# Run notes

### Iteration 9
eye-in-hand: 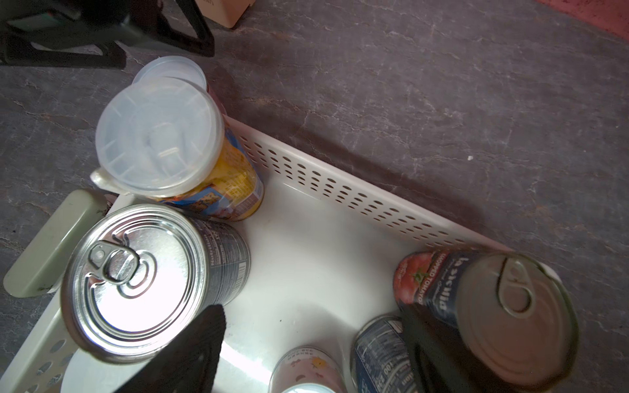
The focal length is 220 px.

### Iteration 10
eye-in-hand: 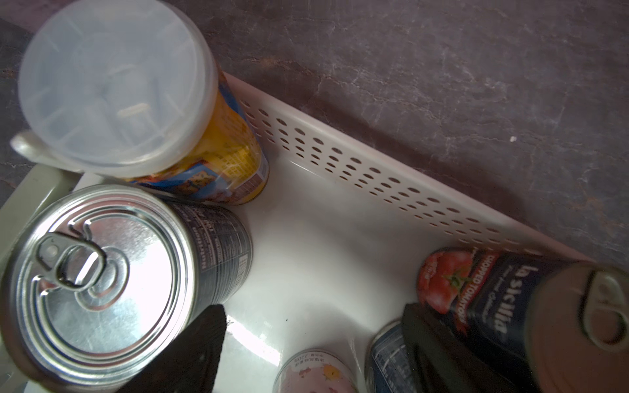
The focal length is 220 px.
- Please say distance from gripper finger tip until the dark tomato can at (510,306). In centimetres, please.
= 10.4
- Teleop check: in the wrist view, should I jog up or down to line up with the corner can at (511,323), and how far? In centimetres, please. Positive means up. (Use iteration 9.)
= -4.0
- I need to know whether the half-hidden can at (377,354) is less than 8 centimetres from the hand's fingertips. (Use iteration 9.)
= No
